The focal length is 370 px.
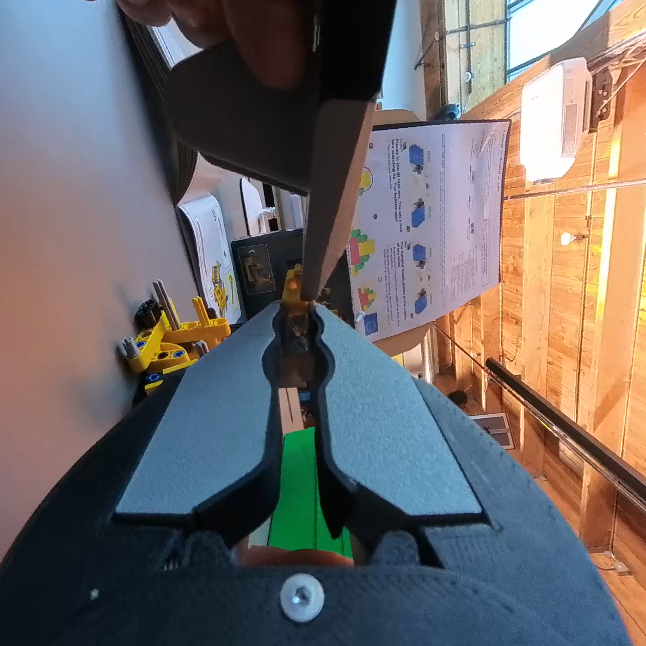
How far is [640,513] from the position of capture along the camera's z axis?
11.736 feet

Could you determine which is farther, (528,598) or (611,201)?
(611,201)

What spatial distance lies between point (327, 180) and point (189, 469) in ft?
0.281

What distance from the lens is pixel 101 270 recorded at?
15.4 cm

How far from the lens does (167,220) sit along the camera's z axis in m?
0.235

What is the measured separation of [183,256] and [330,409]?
0.206 m

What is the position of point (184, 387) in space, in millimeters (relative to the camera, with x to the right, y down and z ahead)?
(-34, 16, 89)

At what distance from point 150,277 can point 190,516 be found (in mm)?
166

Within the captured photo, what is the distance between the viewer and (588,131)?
113.56 inches

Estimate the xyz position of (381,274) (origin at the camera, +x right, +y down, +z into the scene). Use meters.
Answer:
(0.082, -0.069, 0.550)

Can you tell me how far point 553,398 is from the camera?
15.935 ft

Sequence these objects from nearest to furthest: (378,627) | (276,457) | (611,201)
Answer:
(378,627), (276,457), (611,201)

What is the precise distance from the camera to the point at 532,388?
501.9cm

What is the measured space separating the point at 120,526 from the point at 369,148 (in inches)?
20.20

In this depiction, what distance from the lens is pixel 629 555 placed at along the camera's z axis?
12.430ft

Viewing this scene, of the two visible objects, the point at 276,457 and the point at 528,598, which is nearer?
the point at 528,598

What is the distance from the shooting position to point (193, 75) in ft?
0.348

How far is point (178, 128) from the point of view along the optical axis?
110 millimetres

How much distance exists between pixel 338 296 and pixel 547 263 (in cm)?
495.6

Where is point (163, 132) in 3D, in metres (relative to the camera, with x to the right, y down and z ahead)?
(-0.108, -0.127, 0.249)

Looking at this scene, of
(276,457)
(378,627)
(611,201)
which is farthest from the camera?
(611,201)

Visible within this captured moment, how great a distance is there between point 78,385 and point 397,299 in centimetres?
49.2
